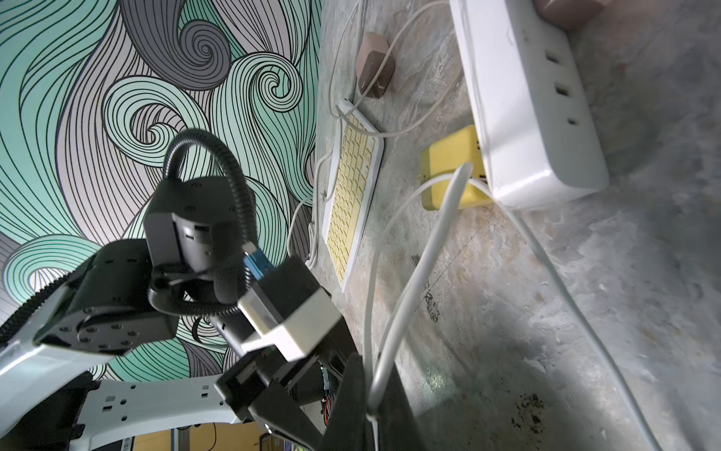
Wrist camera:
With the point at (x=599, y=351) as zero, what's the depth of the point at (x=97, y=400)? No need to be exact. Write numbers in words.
Two hundred twenty-six millimetres
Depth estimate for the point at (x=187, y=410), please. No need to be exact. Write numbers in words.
Three hundred seventy-three millimetres
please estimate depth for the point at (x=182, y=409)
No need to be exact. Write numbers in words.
Three hundred seventy-one millimetres
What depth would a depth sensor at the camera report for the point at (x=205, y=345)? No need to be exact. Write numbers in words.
Seven hundred twenty-two millimetres
